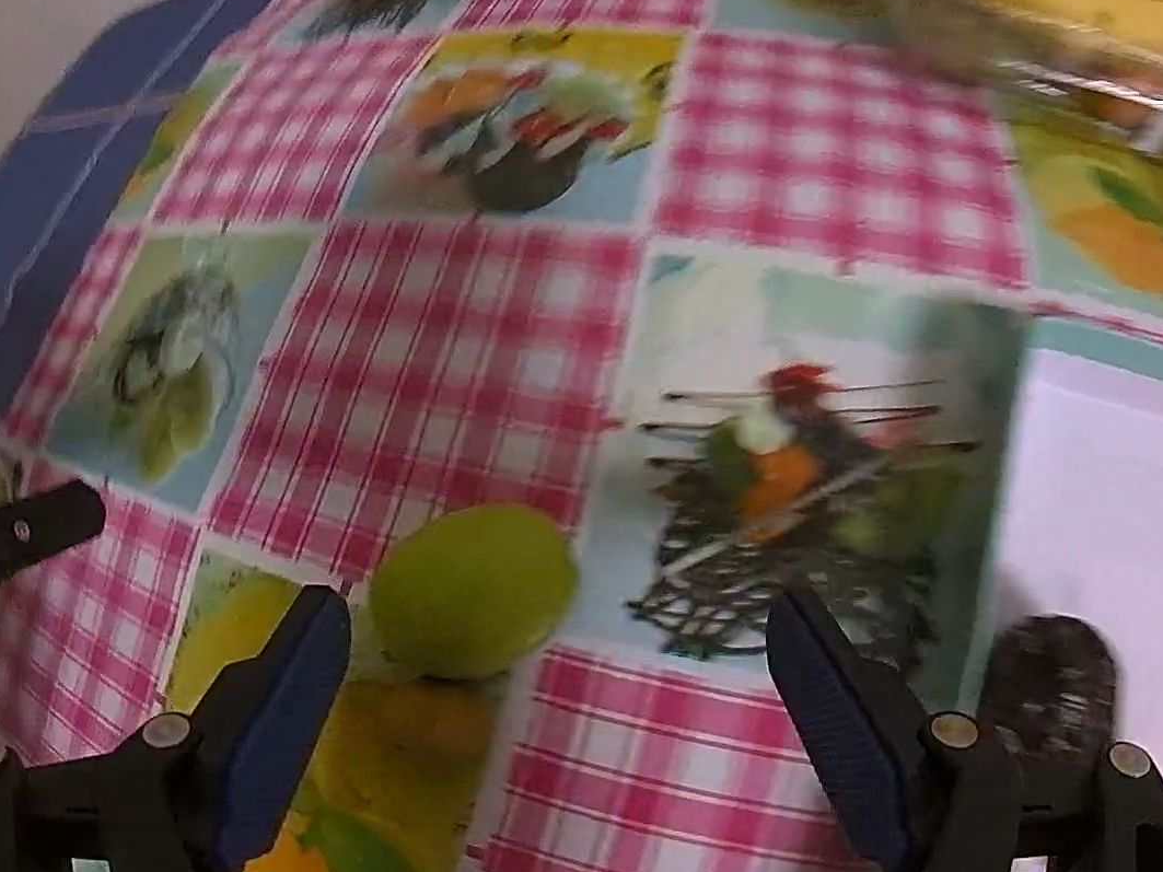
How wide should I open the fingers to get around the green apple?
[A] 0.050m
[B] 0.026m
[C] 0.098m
[A]
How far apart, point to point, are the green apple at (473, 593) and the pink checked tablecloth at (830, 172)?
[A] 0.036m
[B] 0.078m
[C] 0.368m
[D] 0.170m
[D]
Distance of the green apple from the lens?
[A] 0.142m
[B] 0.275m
[A]
